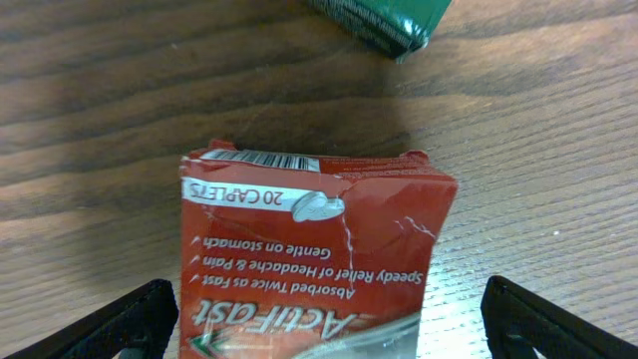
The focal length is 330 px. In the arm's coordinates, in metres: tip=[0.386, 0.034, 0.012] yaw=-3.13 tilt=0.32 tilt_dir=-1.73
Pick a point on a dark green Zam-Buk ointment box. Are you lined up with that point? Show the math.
Dark green Zam-Buk ointment box: at (393, 24)
Going straight down, the gripper lands at: (318, 295)
Gap right in the picture ≈ 0.019 m
Gap up in the picture ≈ 0.077 m
Picture right, in the arm's axes = (cos(yaw), sin(yaw)) = (cos(-3.13), sin(-3.13)) = (-1.000, -0.012)
Picture up, in the arm's axes = (-sin(yaw), cos(yaw)) = (0.012, -1.000)
Move = gap right · picture right + gap up · picture up = 0.019 · (-1.000, -0.012) + 0.077 · (0.012, -1.000) = (-0.018, -0.077) m
Target = tip + move = (0.386, 0.034) + (-0.018, -0.077) = (0.368, -0.043) m
Length of the move = √((-0.018)² + (-0.077)²) = 0.079 m
Lined up (within 0.02 m)? 0.079 ≥ 0.02, so no
